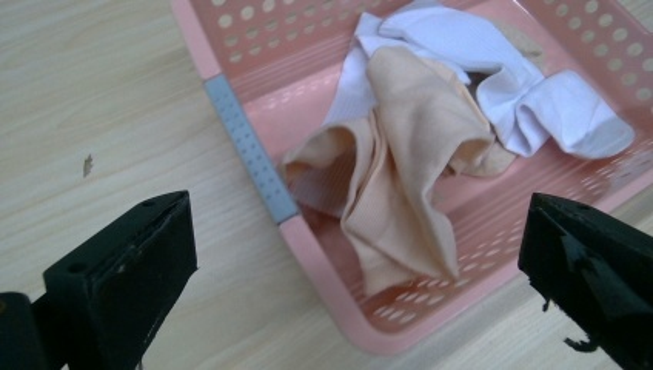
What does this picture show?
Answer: Two black gripper fingers are over a pink plastic basket holding beige and white fabric items on a pale wood-grain surface.
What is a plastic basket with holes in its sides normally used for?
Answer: It is normally used for storing and carrying small household items such as laundry.
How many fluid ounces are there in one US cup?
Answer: 8 fluid ounces
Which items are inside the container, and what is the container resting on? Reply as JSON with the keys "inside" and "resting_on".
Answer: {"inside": ["beige fabric item", "white fabric items"], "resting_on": "light wood-grain surface"}
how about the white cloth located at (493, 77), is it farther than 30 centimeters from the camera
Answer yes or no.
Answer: no
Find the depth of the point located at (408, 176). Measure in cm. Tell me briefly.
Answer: 16.1 centimeters or so.
